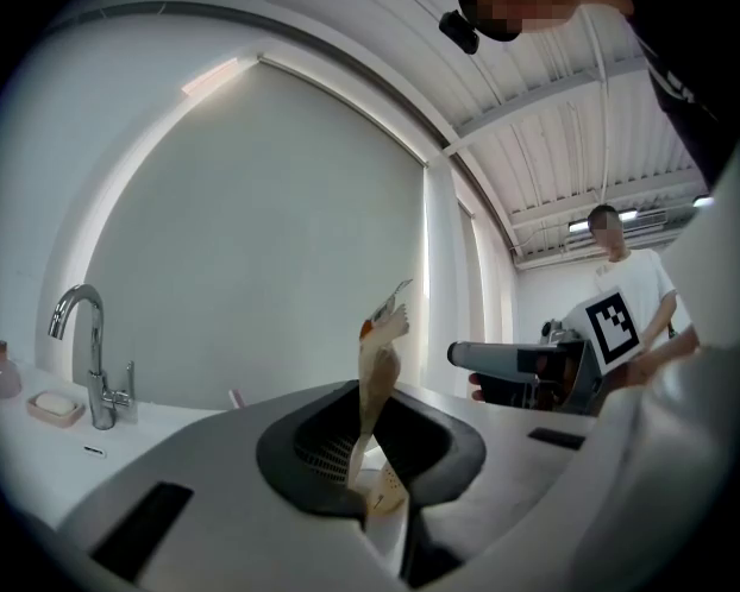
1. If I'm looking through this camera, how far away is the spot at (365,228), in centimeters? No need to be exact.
91 centimeters from the camera.
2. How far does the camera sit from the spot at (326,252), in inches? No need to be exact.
Somewhere near 29 inches.
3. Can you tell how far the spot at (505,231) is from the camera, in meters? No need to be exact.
It's about 2.56 meters away.
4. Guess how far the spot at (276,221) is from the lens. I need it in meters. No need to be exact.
About 0.61 meters from the camera.
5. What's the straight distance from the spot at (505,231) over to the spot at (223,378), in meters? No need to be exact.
I'd say 3.75 meters.
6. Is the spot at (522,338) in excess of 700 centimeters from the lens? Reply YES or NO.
NO
